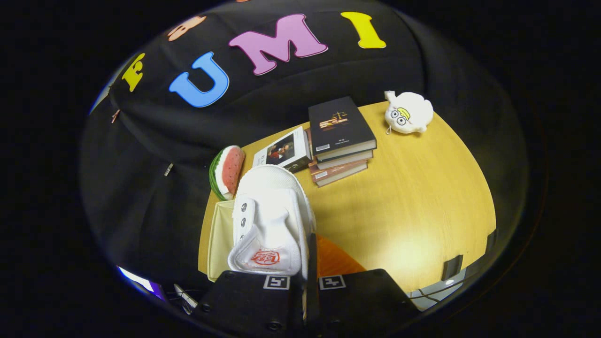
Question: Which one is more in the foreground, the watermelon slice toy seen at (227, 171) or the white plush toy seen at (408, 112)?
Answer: white plush toy

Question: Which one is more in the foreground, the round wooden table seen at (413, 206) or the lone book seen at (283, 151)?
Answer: round wooden table

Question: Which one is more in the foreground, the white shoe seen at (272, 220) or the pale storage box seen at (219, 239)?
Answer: white shoe

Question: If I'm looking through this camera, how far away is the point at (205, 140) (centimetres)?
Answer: 77.1

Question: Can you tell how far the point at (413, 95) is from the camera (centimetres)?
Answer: 36.0

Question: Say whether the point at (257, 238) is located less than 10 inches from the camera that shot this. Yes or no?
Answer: Yes.

